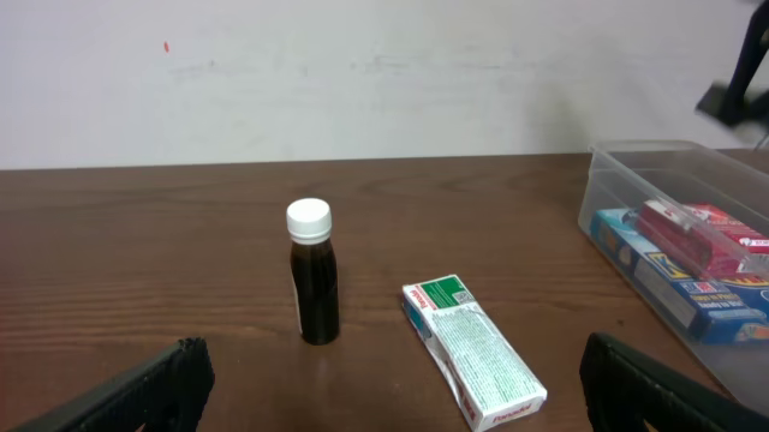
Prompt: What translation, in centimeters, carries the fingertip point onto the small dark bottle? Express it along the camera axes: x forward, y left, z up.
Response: (16.3, 5.1, 3.5)

